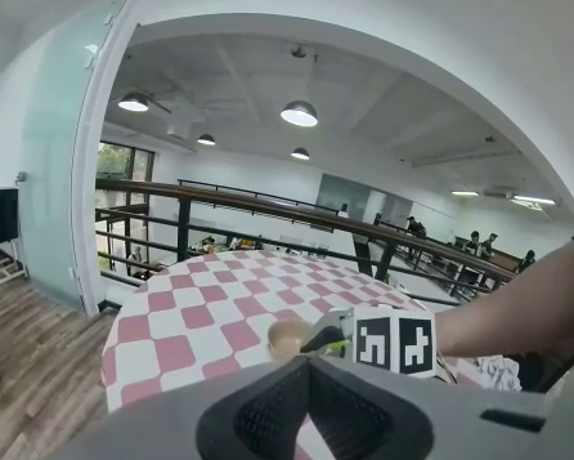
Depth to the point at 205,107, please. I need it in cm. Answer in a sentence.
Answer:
Along the camera's viewing axis, the point at 205,107 is 489.0cm out.
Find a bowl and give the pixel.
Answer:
283,338
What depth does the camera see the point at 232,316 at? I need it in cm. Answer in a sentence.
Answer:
The estimated depth of the point at 232,316 from the camera is 42.4cm.
